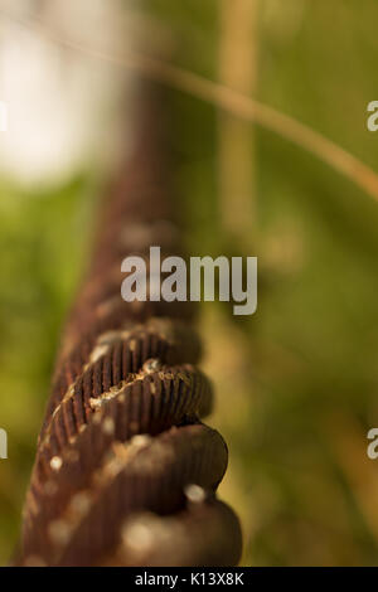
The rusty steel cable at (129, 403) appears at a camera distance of 16.0 cm.
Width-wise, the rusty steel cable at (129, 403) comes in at 2.4 cm.
